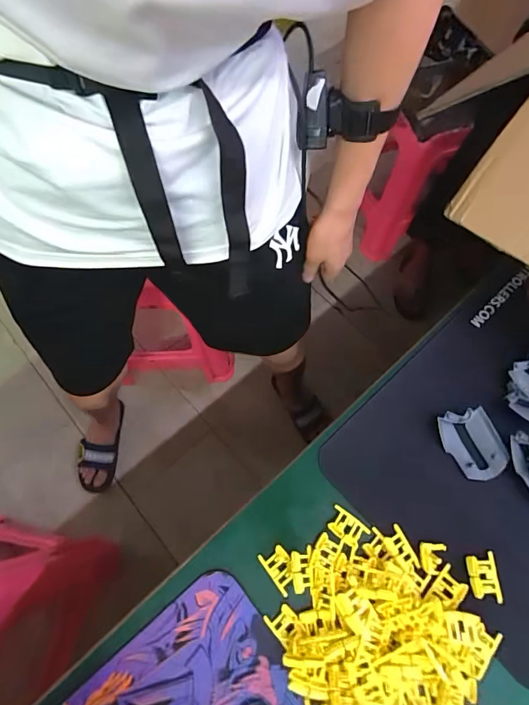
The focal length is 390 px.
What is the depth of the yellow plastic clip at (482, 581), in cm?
39.1
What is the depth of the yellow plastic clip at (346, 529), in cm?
41.1
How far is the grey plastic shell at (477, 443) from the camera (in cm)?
44.8
